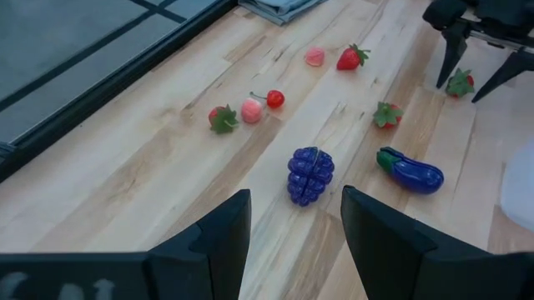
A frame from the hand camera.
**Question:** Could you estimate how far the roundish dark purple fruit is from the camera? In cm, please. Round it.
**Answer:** Approximately 28 cm.

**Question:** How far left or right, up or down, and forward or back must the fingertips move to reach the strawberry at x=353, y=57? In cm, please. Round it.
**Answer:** Right: 12 cm, up: 5 cm, forward: 34 cm.

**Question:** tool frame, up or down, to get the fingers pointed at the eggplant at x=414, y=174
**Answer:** Down.

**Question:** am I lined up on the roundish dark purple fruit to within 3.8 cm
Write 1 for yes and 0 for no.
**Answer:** 0

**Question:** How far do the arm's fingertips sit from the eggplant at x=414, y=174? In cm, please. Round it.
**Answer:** Approximately 24 cm.

